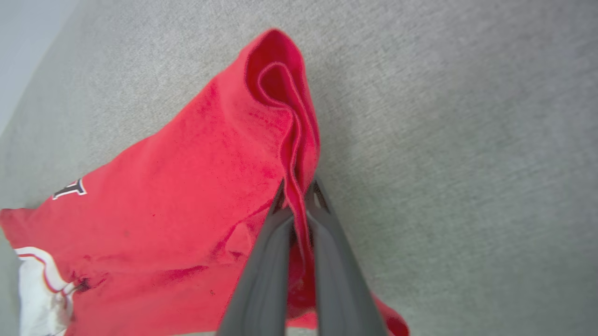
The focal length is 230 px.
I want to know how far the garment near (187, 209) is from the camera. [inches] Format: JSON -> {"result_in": 5.9}
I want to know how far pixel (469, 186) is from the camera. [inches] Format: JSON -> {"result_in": 4.1}
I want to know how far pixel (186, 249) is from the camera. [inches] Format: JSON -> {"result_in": 6.1}
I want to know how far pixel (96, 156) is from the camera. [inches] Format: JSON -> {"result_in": 8.2}
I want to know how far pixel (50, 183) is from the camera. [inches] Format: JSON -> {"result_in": 9.9}
